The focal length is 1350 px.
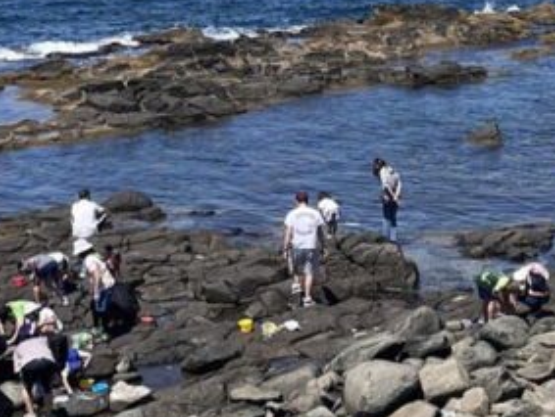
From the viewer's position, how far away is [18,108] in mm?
43094

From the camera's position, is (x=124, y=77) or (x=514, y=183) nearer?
(x=514, y=183)

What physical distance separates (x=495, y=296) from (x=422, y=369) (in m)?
4.29

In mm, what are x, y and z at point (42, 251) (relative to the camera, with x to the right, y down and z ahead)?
(-4647, 849, 27187)

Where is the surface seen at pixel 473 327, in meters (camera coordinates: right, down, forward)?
(2.92, 1.78, 20.10)

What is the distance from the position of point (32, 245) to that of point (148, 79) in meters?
16.8

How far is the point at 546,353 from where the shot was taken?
60.8ft

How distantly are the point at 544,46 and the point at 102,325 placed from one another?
33092 millimetres

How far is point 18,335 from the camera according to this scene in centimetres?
1951

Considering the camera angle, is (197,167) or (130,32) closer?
(197,167)

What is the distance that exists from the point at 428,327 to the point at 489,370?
252 cm

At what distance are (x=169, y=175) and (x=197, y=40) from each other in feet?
64.5

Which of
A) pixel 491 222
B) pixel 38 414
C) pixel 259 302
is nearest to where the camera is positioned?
pixel 38 414

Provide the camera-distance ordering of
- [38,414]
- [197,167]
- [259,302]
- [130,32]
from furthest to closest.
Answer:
[130,32], [197,167], [259,302], [38,414]

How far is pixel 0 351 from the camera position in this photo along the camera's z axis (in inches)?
785

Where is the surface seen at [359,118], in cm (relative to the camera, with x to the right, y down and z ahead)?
(245, -268, 4015)

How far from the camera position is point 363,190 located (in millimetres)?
31592

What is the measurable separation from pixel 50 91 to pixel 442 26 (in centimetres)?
1722

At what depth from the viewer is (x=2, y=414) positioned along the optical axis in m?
18.8

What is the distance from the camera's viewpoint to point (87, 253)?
25.4 m

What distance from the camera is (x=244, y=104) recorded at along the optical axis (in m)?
42.1

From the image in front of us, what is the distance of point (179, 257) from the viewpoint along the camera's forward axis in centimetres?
2638

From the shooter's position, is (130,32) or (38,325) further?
(130,32)
